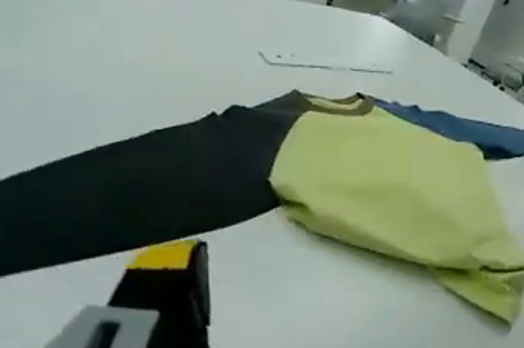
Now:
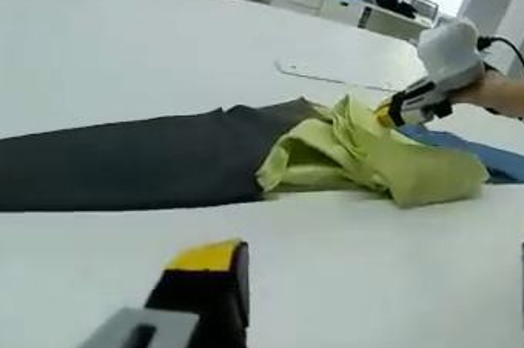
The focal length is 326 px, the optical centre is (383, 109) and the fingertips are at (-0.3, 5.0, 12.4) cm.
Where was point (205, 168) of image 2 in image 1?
[210, 184]
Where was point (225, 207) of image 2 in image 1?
[237, 225]
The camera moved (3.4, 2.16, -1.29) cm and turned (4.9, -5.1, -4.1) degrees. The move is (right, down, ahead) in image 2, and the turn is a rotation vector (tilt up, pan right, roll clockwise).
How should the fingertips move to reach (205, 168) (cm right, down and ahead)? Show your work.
Match in image 1: (210, 184)
Lens distortion: too large to triangulate
Estimated depth ≈ 26.5 cm
Right of the camera ≈ -16.4 cm
Down from the camera ≈ 5.4 cm
Offset = (right, down, depth) - fingertips = (-16.4, 5.4, 26.5) - (-0.3, 5.0, 12.4) = (-16.1, 0.4, 14.1) cm
Would closing now pinch that exact spot? no
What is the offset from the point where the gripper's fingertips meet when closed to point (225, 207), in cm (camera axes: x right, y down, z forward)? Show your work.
Match in image 1: (237, 225)
Lens distortion: noticeable, but triangulation still works here
With the camera's turn undone = (237, 225) rotated by (-4.9, 5.1, 4.1) degrees = (258, 243)
Disparity in y = 243 - 207 = 36 px
Pixels from centre = 243 - 109 = 134 px
Depth = (focal length · move down - pixels from centre · move ahead) / disparity = (326 · 2.16 - 134 · (-1.29)) / 36 = (704.16 - (-172.86)) / 36 = 877.02 / 36 = 24.4 cm
Right of the camera ≈ -13.3 cm
Down from the camera ≈ 8.3 cm
Offset = (right, down, depth) - fingertips = (-13.3, 8.3, 24.4) - (-0.3, 5.0, 12.4) = (-13.0, 3.3, 12.0) cm
Would closing now pinch that exact spot? no
